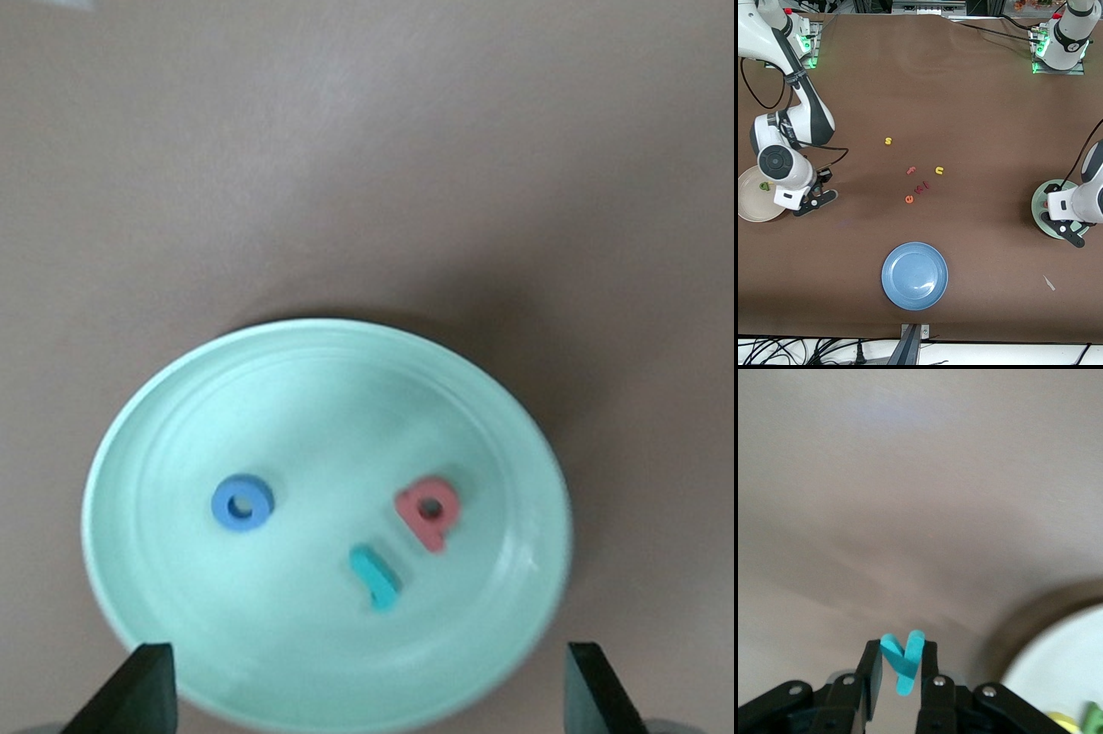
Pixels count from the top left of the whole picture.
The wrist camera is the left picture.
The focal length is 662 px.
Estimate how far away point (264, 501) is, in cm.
27.7
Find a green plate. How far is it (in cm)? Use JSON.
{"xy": [171, 435], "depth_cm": 26.7}
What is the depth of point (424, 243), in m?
0.26
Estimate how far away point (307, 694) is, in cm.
30.7
